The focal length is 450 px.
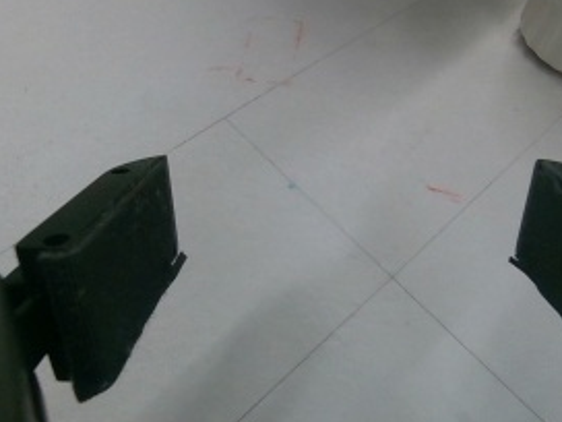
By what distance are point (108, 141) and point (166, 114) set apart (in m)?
0.02

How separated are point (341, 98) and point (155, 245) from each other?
0.12 meters

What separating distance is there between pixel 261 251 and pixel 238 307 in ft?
0.07

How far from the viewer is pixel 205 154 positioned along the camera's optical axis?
175 mm

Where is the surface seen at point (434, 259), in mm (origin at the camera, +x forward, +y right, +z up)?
(151, 53, -17)

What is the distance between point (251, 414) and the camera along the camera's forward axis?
126mm

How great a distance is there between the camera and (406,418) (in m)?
0.12

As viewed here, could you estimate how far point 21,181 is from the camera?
0.17 m

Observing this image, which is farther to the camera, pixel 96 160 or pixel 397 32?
pixel 397 32

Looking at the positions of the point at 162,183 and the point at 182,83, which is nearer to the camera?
the point at 162,183

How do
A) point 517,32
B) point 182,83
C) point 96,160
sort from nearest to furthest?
1. point 96,160
2. point 182,83
3. point 517,32

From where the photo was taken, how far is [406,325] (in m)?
0.14

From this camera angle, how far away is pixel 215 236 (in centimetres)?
15.6

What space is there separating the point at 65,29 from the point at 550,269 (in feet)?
0.71

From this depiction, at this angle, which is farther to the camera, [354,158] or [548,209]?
[354,158]

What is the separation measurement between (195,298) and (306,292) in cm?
3.6

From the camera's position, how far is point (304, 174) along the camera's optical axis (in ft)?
0.56

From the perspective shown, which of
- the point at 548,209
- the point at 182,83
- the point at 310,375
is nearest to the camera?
the point at 548,209

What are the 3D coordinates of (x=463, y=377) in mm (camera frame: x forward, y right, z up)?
(130, 56, -51)

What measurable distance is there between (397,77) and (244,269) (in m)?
0.11

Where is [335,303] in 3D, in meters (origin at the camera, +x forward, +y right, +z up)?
(0.143, 0.018, -0.030)

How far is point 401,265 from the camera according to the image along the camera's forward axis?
0.15 meters

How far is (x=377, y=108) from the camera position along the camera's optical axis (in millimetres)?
188
